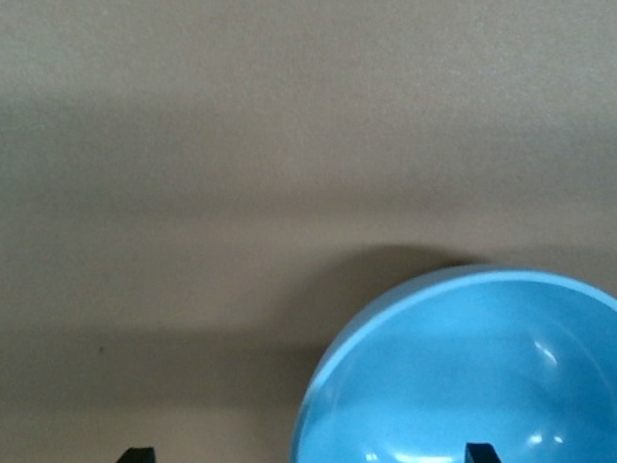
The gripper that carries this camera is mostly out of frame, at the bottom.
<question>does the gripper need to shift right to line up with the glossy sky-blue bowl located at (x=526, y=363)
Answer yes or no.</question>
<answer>Yes</answer>
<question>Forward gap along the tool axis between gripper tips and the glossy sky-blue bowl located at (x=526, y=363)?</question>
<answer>Approx. 5.4 centimetres.</answer>
